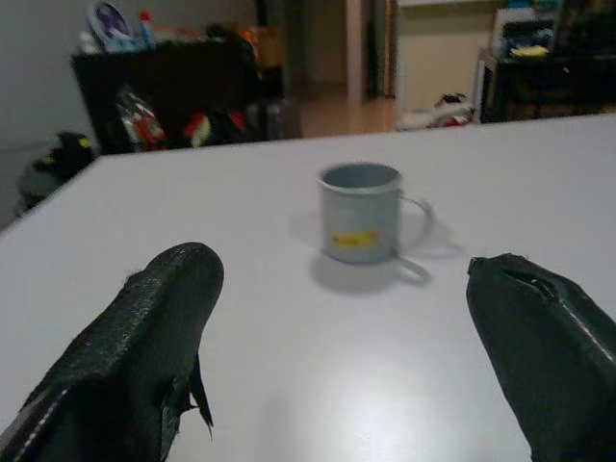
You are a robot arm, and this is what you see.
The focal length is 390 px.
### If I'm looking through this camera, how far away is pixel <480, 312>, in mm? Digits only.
95

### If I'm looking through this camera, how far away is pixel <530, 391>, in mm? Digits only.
75

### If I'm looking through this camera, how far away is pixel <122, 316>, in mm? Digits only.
65

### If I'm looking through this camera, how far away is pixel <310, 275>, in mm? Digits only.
362

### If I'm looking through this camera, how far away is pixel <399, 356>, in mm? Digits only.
271

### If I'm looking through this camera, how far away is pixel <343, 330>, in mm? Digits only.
298

